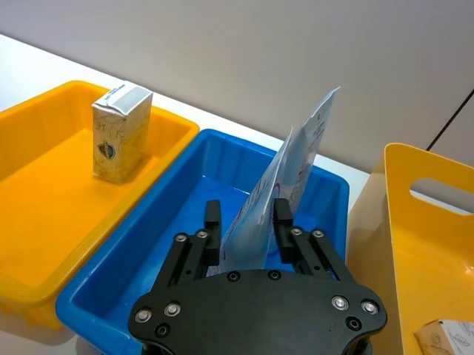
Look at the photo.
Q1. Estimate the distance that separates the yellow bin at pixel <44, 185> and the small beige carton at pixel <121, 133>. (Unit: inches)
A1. 4.4 in

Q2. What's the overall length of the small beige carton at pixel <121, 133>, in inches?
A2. 4.4 in

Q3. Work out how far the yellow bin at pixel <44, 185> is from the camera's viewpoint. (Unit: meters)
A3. 0.308 m

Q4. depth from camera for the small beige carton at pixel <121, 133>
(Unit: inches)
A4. 10.9 in

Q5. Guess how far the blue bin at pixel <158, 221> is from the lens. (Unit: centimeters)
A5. 27.3 cm

